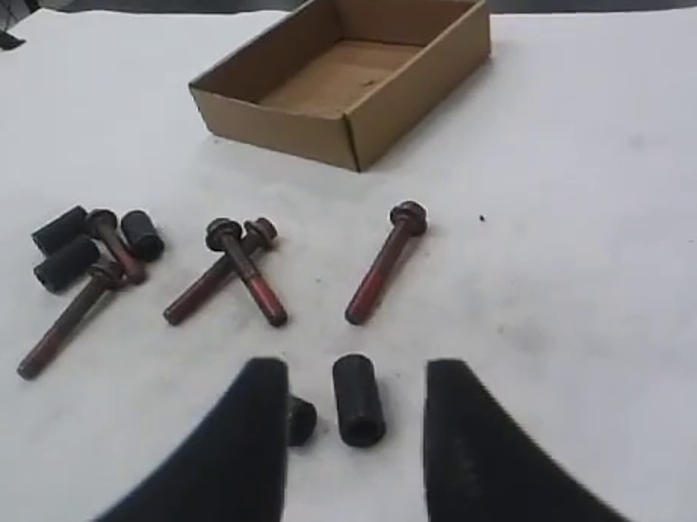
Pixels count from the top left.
> From where this photo was taken, how far away is the spot at <694, 412>? Roughly is fine.
266 mm
> In this picture, how far from the camera is the spot at <396, 276>? Roughly is fine.
363 mm
> What distance is there between the spot at <328, 229> and the spot at <694, 412>? Roughly is fine.
207 mm
> What is the distance between the camera and the spot at <325, 454>? Roughly is fine.
297 mm
